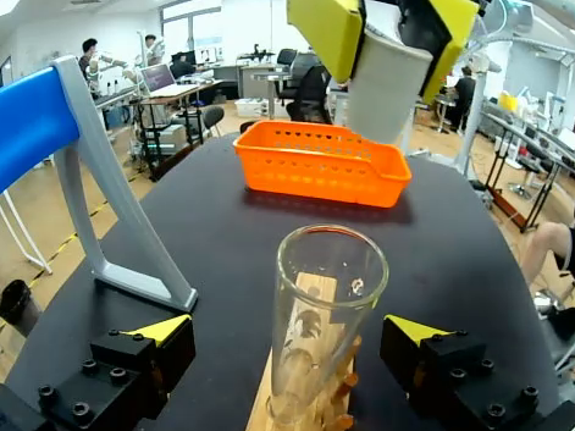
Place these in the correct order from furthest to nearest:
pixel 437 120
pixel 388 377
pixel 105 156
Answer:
1. pixel 437 120
2. pixel 388 377
3. pixel 105 156

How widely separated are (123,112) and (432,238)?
16.176 ft

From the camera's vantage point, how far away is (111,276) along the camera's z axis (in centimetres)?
27.2

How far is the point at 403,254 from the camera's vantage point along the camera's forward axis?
33.4cm

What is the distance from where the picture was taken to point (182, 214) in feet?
1.317

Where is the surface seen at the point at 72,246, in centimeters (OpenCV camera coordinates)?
(-155.2, 20.3, 138.8)

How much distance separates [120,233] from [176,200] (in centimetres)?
11.8

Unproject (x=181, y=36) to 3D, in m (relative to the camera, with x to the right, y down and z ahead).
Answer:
(-2.400, -4.126, 4.506)

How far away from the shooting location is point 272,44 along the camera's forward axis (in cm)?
426.9

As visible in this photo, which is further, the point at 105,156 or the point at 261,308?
the point at 261,308

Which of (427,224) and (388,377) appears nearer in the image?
(388,377)

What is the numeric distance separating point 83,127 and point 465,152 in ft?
8.429

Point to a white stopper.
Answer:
(383,84)

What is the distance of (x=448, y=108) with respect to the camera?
3.542m

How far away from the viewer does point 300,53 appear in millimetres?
2753

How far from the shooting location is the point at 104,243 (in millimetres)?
339

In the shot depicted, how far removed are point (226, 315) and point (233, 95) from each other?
516.9 cm

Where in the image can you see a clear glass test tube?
[325,310]

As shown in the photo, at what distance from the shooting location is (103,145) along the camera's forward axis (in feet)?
0.529
